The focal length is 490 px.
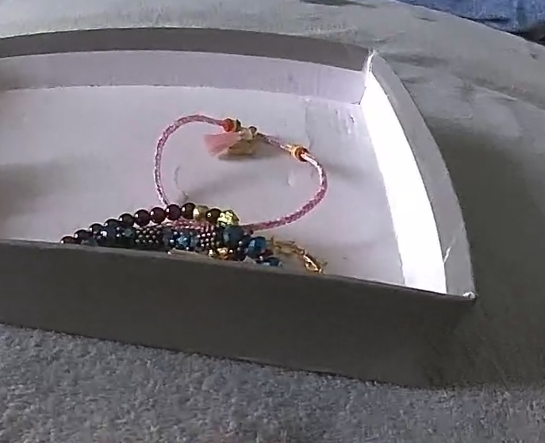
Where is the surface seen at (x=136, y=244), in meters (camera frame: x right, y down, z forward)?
(-0.045, 0.007, 0.157)

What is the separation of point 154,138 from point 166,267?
0.130 metres

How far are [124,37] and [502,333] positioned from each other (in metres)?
0.238

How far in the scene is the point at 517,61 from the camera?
1.746 ft

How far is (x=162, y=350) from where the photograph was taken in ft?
0.423

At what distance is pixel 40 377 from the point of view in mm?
116

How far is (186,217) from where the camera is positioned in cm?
16.6

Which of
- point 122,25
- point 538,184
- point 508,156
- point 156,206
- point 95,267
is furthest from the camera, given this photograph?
point 122,25

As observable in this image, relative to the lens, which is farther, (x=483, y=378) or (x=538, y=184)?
(x=538, y=184)

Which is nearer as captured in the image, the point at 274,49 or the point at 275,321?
the point at 275,321

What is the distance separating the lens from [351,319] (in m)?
0.115

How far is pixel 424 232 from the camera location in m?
0.160

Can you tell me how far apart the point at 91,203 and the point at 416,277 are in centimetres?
12.2

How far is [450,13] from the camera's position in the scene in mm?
780

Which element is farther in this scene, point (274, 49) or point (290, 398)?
point (274, 49)

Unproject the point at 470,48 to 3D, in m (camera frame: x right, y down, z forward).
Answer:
(0.237, -0.208, 0.515)

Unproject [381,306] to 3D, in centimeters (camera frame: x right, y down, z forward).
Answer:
(2.6, 1.9, 11.2)

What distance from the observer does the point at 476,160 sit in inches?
10.30

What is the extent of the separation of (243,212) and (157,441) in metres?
0.097

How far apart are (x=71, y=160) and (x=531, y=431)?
20.7 cm

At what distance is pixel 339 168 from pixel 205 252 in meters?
0.092

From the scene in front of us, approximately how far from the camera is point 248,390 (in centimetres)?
12.3

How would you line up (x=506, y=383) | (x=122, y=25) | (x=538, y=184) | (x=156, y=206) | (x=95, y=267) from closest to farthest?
(x=95, y=267) → (x=506, y=383) → (x=156, y=206) → (x=538, y=184) → (x=122, y=25)
